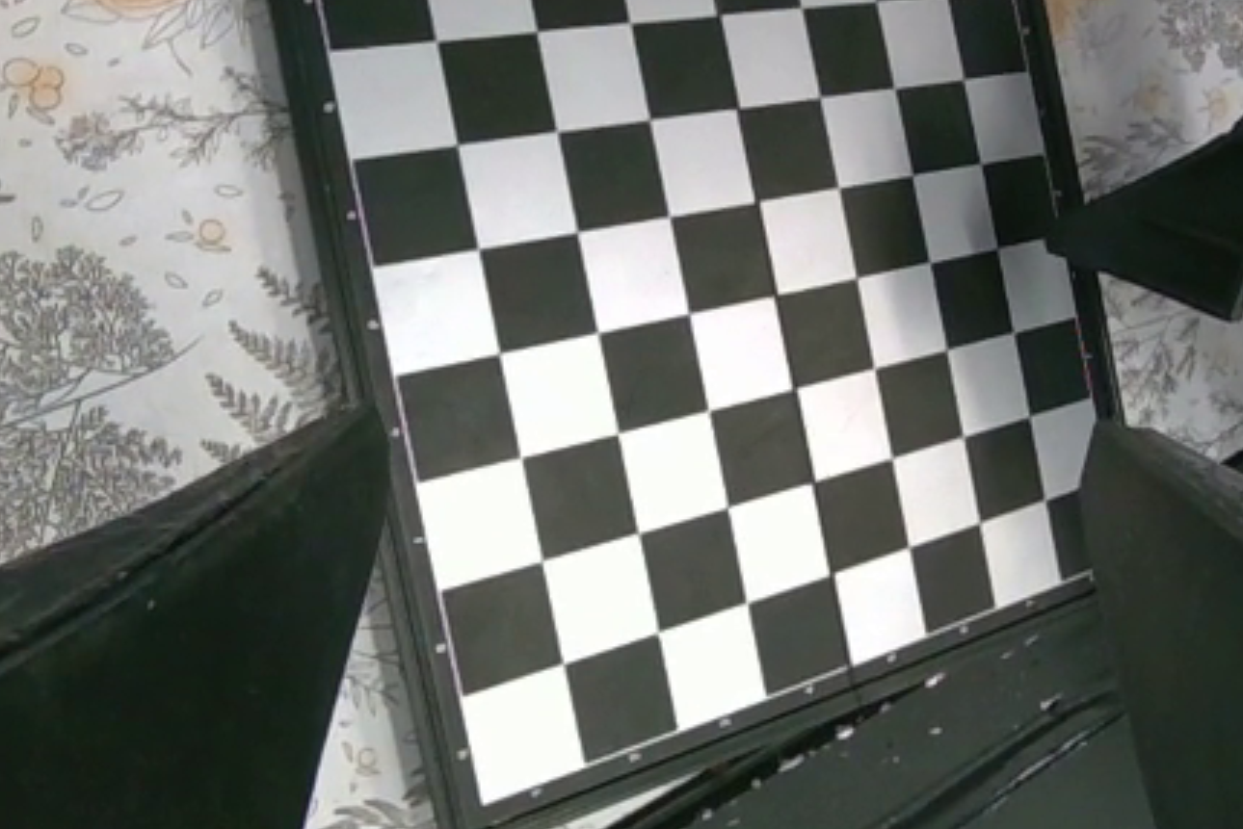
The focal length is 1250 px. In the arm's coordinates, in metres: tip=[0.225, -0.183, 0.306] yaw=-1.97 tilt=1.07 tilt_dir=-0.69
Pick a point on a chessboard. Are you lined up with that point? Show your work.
Chessboard: pixel (680, 125)
Spot straight below the gripper: (330, 454)
Gap right in the picture ~ 0.113 m
Gap up in the picture ~ 0.120 m
Picture right, in the arm's axes = (cos(yaw), sin(yaw)) = (cos(-1.97), sin(-1.97)) = (-0.389, -0.921)
Picture up, in the arm's axes = (-sin(yaw), cos(yaw)) = (0.921, -0.389)
Move = gap right * picture right + gap up * picture up = 0.113 * (-0.389, -0.921) + 0.120 * (0.921, -0.389) = (0.067, -0.151) m
Target = tip + move = (0.225, -0.183) + (0.067, -0.151) = (0.292, -0.334) m
Length of the move = sqrt(0.067**2 + (-0.151)**2) = 0.165 m
Lined up (within 0.02 m)? 0.165 >= 0.02, so no
